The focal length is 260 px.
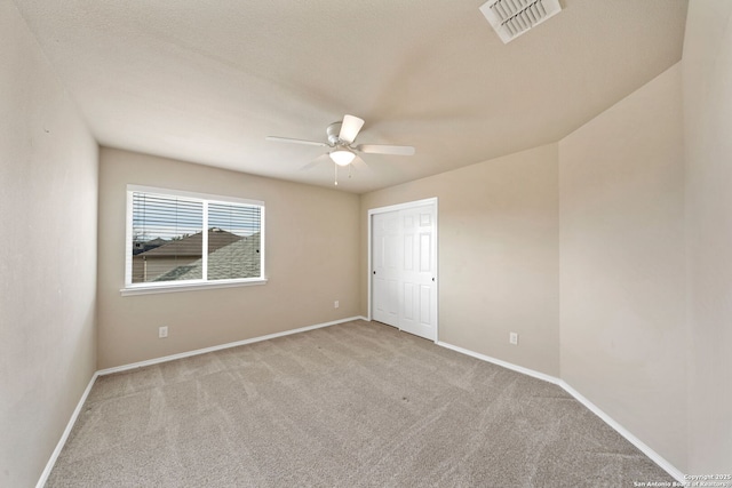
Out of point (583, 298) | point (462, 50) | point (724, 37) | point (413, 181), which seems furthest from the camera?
point (413, 181)

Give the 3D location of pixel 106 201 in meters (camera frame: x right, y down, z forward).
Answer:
(-2.71, -0.44, 2.73)

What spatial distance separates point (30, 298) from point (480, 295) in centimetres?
366

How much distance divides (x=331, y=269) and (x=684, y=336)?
12.9ft

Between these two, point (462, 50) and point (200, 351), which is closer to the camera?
point (462, 50)

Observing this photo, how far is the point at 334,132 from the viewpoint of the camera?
6.98ft

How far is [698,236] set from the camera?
1321mm

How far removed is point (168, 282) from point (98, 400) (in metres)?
1.25

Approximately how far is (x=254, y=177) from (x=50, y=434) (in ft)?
9.85

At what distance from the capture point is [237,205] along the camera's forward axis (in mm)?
3627

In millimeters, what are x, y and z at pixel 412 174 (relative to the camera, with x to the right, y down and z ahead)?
(651, -980, 3664)

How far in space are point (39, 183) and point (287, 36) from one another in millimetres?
1583

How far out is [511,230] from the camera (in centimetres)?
294

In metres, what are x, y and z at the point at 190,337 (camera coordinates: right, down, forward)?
(-2.16, 1.15, 3.21)

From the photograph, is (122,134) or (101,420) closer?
(101,420)

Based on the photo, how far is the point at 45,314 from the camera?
59.5 inches

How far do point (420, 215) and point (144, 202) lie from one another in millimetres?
3506

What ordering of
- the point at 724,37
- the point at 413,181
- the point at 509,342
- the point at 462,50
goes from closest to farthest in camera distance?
the point at 724,37
the point at 462,50
the point at 509,342
the point at 413,181

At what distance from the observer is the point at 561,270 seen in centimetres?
257

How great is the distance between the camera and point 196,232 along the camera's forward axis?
333 cm

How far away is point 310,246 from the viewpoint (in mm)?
4305

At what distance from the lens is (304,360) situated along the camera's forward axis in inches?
122

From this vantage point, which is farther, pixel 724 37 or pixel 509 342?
pixel 509 342
